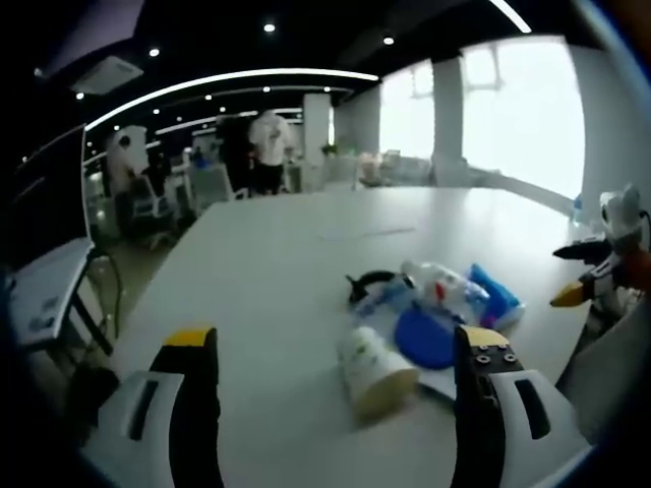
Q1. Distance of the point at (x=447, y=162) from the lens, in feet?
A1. 4.7 feet.

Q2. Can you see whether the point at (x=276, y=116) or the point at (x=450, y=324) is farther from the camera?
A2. The point at (x=276, y=116).

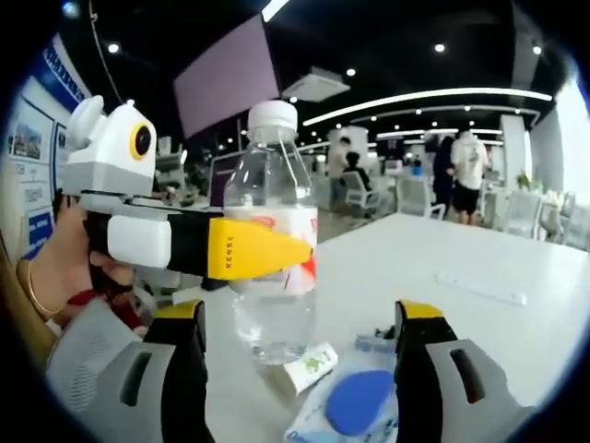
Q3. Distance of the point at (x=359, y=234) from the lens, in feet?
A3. 2.6 feet.

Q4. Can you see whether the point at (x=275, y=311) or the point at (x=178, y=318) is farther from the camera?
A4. The point at (x=275, y=311).

